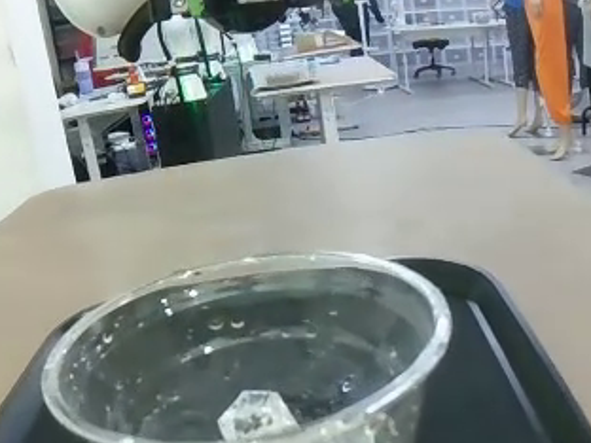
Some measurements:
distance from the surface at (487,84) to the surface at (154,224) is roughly 580 cm
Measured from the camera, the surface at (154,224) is 62 cm away.
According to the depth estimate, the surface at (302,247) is 51 cm from the camera.
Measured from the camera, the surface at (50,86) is 176 cm away.
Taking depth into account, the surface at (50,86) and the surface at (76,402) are 179 cm apart.
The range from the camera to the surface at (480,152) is 73 cm.
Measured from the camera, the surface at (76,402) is 14 cm away.
